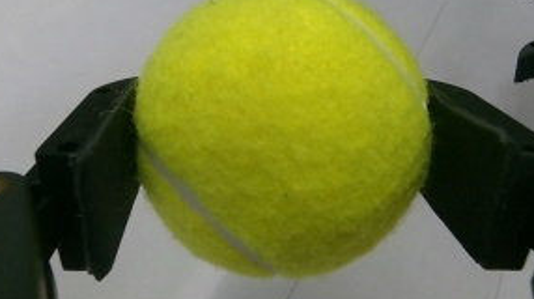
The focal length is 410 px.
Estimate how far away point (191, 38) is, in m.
0.087
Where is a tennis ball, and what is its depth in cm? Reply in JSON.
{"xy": [281, 116], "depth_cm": 7.9}
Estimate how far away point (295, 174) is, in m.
0.080
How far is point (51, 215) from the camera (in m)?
0.076
